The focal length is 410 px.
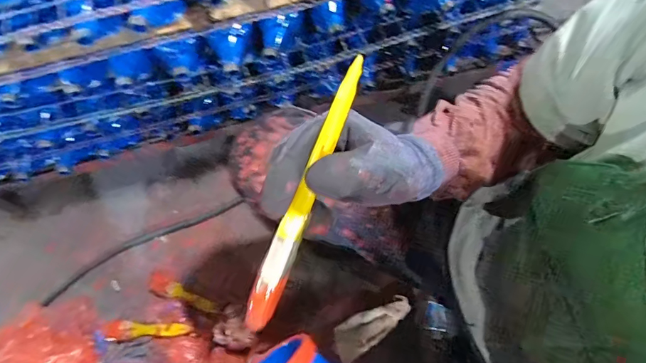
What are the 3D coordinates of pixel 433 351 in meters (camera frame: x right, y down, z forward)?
(0.203, 0.312, 0.743)

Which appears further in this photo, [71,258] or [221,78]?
[71,258]

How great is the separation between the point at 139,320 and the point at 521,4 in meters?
0.917

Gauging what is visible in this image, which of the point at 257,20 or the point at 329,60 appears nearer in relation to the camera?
the point at 257,20

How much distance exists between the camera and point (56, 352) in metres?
0.498

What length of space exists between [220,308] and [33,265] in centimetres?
41.8

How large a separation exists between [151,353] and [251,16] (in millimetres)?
604

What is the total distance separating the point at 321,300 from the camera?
0.811 m

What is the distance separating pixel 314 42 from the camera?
713 millimetres

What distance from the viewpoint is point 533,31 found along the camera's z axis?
802 mm

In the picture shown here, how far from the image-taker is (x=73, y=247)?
88.2 centimetres

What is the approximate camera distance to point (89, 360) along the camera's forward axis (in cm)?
52.2

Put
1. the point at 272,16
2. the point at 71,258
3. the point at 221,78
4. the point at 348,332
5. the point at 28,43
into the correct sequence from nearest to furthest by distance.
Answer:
the point at 28,43 < the point at 272,16 < the point at 221,78 < the point at 348,332 < the point at 71,258

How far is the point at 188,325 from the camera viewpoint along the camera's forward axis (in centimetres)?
75.8

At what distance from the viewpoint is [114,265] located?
877 millimetres

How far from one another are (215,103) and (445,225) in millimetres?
501

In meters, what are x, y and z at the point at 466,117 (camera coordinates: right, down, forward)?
(0.127, -0.056, 0.359)

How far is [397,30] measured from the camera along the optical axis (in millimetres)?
718

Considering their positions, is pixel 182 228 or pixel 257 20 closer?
pixel 257 20

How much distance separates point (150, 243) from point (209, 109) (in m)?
0.332

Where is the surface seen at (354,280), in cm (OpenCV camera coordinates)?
(6.4, 20.0, 81.7)

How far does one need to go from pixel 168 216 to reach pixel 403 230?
598 mm

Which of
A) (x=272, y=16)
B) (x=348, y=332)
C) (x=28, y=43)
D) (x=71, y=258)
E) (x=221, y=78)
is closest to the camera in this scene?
(x=28, y=43)
